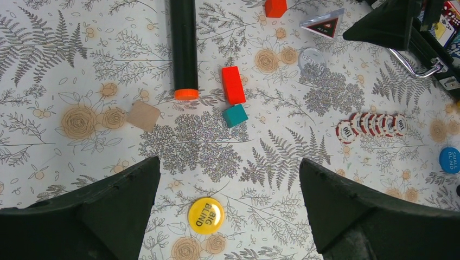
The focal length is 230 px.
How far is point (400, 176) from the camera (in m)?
0.41
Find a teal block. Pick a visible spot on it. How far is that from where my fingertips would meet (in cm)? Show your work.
Where the fingertips would meet: pixel (227, 161), depth ≈ 14.9 cm
Teal block: pixel (235, 115), depth ≈ 32.3 cm
Forward = object depth - fingertip depth = 32.3 - 14.9 = 17.4 cm
Right of the fingertips ≈ 0.8 cm
Down from the fingertips ≈ -4.2 cm
Total distance = √(forward² + right² + down²) = √(17.4² + 0.8² + (-4.2)²) = 17.9 cm
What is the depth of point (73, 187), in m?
0.29
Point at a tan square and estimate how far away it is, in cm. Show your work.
Location: (143, 115)
Opposite edges: (131, 109), (156, 122)
Apparent span = √((156 - 131)² + (122 - 109)²) = 28 px
Physical span ≈ 3.3 cm
Distance = focal length · physical span / apparent span = 230 · 3.3 / 28 = 27.1 cm
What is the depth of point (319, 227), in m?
0.11
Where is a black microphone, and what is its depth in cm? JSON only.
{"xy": [184, 49], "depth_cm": 30.8}
